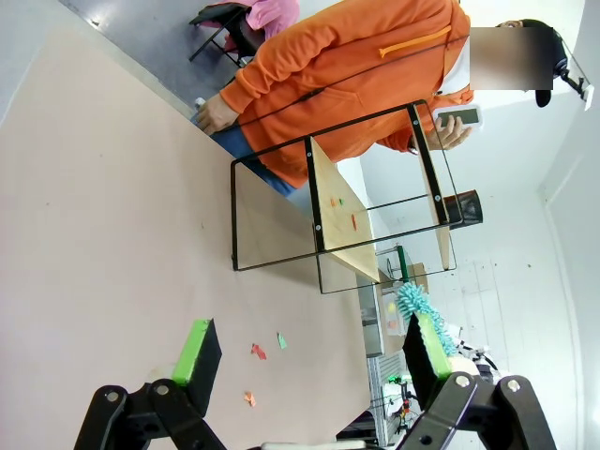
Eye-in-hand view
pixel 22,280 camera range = 0.2 metres
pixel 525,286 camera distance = 3.3 metres
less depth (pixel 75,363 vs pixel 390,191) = pixel 75,363
